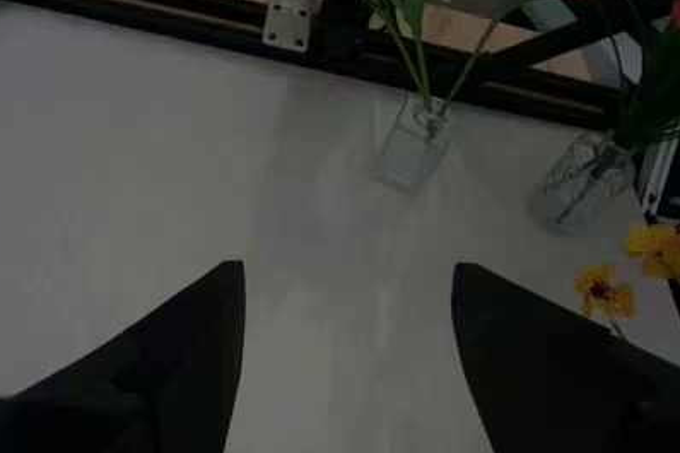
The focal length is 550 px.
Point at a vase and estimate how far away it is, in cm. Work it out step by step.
Pixel: (583, 182)
Opposite edges: (541, 225), (619, 146)
Size in the image = sqrt((619 - 541)**2 + (225 - 146)**2) = 111 px
Physical size ~ 11.0 cm
Distance = focal length * physical size / size in the image = 550 * 11.0 / 111 = 54.5 cm
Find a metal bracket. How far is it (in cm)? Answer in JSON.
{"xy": [287, 28], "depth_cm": 62.2}
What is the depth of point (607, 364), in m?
0.066
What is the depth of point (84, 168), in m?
0.488
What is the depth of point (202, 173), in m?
0.512
